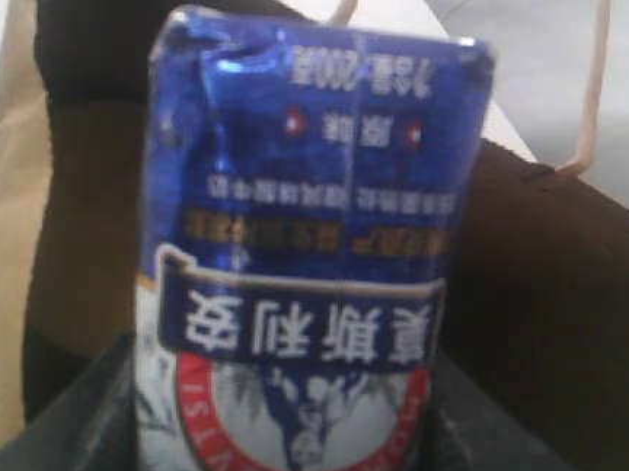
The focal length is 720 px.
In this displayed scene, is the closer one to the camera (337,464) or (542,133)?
(337,464)

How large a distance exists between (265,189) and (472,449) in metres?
0.04

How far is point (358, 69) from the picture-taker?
0.244 ft

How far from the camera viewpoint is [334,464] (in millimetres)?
80

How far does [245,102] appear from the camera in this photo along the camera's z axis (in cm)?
7.4

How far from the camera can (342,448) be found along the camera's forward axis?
0.08m

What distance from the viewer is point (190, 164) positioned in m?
0.08

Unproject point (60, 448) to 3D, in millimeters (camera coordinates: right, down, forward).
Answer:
(-27, 22, 76)

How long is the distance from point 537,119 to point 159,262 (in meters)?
0.61

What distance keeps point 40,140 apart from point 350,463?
3.36 inches

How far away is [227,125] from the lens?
7.5 centimetres

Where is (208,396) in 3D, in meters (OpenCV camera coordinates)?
(-0.012, 0.018, 0.081)

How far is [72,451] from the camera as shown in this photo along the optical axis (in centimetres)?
7.5

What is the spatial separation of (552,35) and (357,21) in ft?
0.59

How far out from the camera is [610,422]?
26.2cm

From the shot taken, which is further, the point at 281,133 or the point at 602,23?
the point at 602,23

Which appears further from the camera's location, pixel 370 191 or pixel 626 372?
pixel 626 372

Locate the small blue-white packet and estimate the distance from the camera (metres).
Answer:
[312, 218], 0.077 metres
